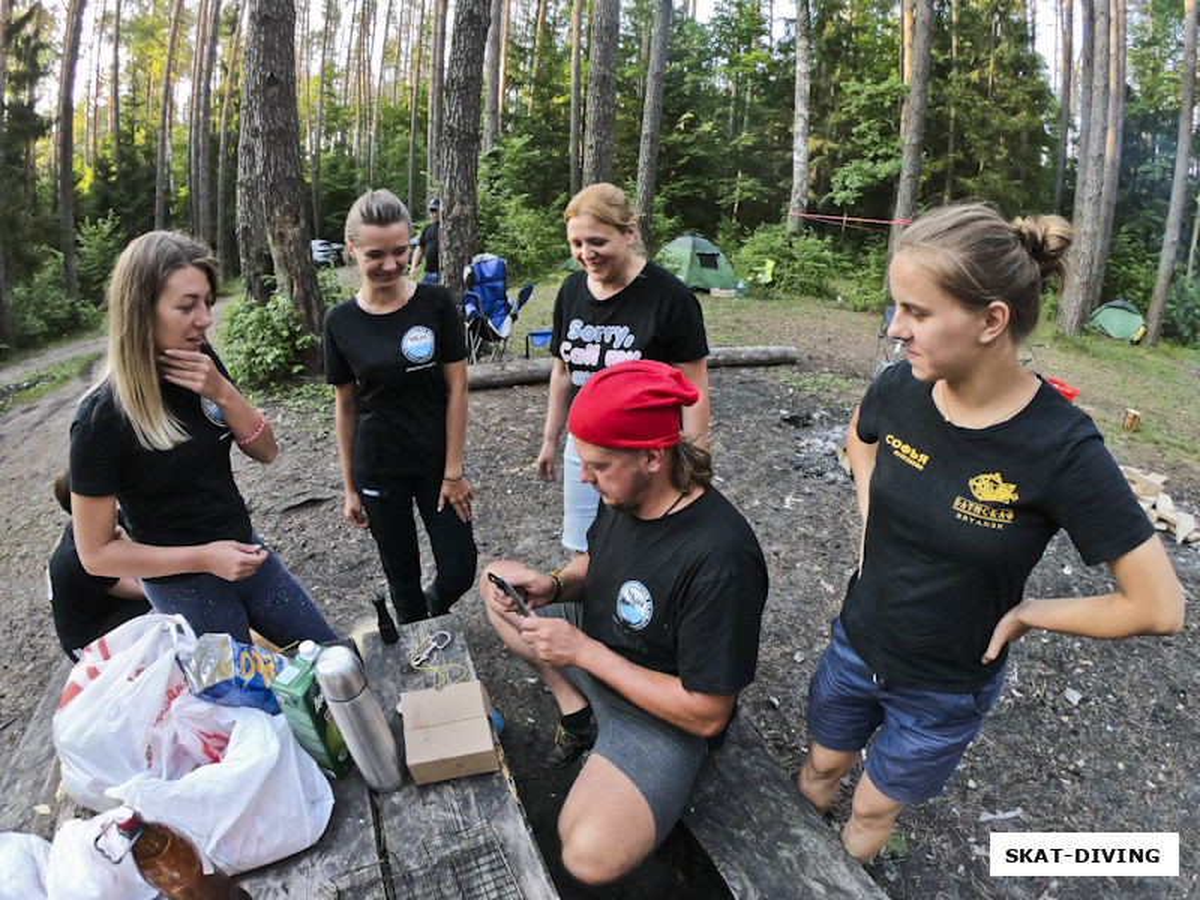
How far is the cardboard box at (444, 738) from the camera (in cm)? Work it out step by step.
Edges: (444, 686), (459, 777)
Real size across the view ≈ 25.0 cm
Size in the image = sqrt((459 - 444)^2 + (777 - 686)^2) = 92 px
Focal length ≈ 660 px
Distance = focal length * real size / size in the image = 660 * 25.0 / 92 = 179.3 cm
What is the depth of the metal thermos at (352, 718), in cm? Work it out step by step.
Edges: (326, 646), (392, 791)
Real size across the view ≈ 39.7 cm
Size in the image = sqrt((392 - 326)^2 + (791 - 646)^2) = 159 px
Distance = focal length * real size / size in the image = 660 * 39.7 / 159 = 164.8 cm
